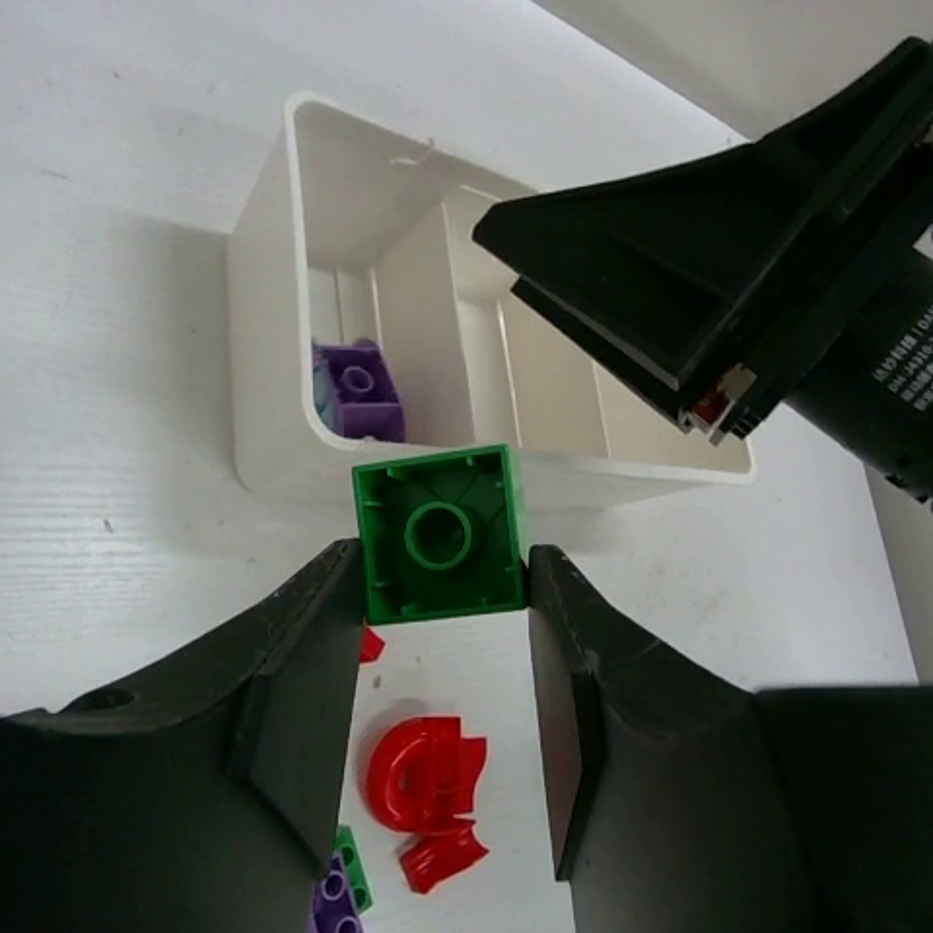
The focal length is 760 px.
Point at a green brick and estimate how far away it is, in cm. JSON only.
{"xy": [442, 514], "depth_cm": 15.1}
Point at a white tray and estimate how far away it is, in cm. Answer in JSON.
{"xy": [352, 247], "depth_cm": 37.3}
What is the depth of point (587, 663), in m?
0.087
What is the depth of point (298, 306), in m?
0.255
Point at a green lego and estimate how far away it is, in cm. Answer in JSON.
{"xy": [348, 850], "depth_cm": 28.9}
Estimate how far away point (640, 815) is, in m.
0.057
